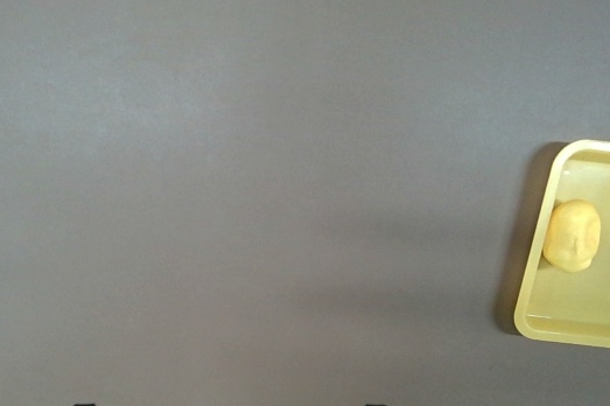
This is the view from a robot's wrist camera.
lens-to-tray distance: 621mm
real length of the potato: 89mm
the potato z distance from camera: 553mm
